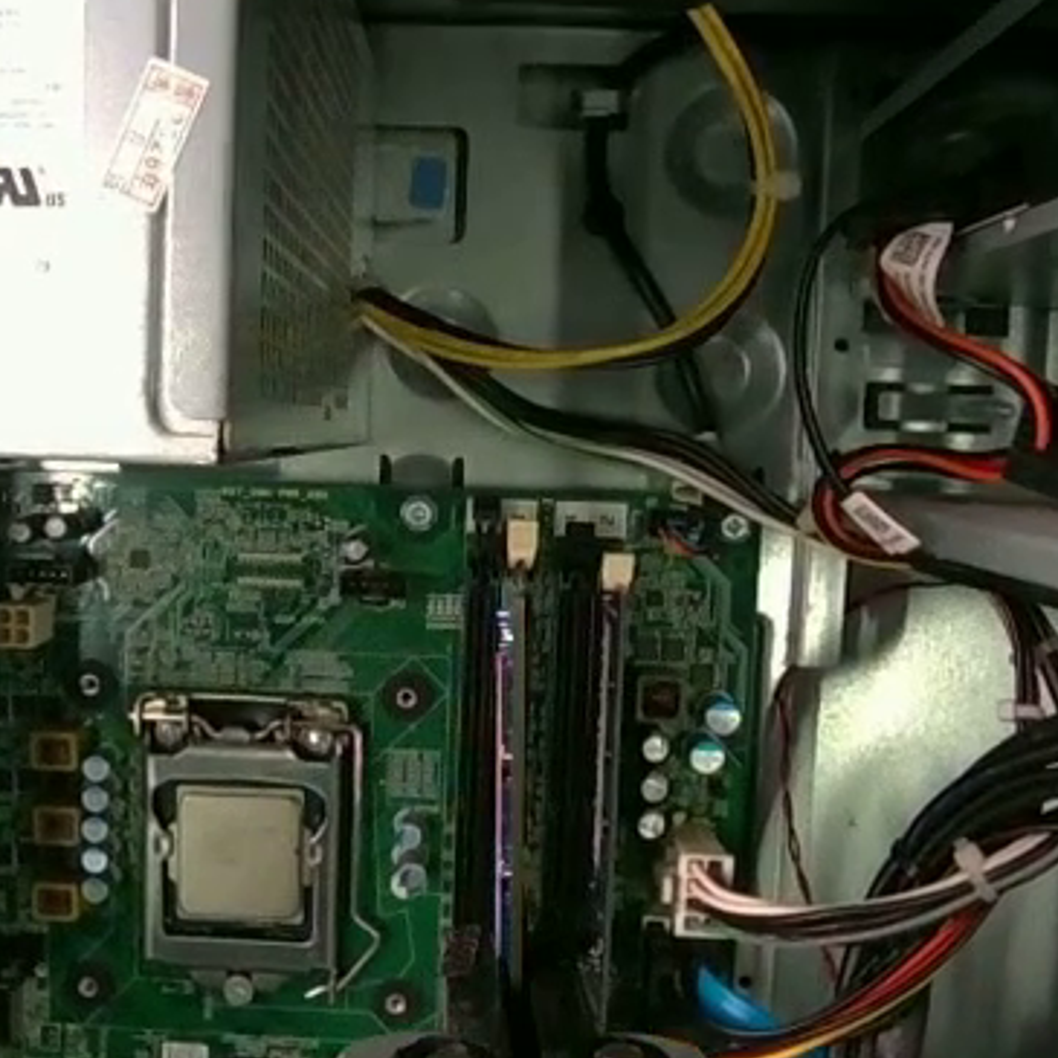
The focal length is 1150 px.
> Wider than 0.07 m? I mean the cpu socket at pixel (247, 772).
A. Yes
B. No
B
